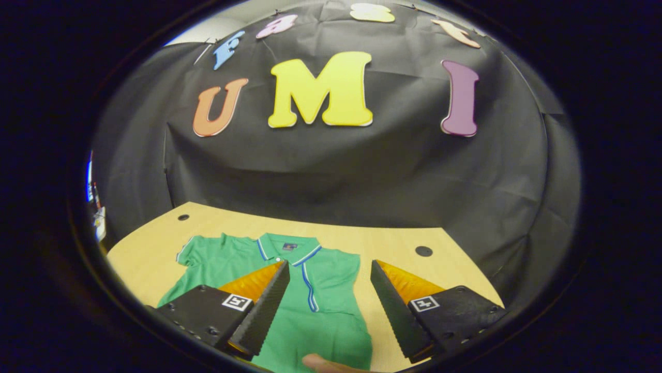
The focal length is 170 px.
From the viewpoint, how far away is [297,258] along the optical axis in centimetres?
35.1

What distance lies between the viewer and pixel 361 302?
241mm

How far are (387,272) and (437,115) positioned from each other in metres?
0.49

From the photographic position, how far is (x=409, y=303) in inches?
2.55

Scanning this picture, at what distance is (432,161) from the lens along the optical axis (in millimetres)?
428

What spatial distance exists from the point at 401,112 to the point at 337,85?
21.0 cm

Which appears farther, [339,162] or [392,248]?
[339,162]

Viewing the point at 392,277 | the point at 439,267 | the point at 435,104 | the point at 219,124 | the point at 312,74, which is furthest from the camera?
the point at 219,124

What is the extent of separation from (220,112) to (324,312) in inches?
31.88

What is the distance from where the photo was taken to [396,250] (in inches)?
15.78

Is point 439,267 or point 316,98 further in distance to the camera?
point 316,98

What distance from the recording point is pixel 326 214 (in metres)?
0.56

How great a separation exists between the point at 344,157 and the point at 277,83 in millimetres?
387

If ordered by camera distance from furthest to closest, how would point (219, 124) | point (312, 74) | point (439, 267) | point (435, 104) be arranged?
point (219, 124)
point (312, 74)
point (435, 104)
point (439, 267)

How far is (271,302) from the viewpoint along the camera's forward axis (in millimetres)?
84

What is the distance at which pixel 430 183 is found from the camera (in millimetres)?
455

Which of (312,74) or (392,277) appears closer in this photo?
(392,277)

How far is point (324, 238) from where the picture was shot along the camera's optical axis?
0.46 meters

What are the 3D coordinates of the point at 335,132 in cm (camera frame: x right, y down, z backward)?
(0.7, -19.2, -45.6)

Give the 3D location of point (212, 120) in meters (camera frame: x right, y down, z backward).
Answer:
(-0.515, -0.339, -0.499)

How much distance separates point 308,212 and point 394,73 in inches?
23.51

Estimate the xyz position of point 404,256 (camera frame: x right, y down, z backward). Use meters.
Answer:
(0.187, 0.194, -0.375)

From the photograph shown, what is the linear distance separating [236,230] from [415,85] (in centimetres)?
74.5
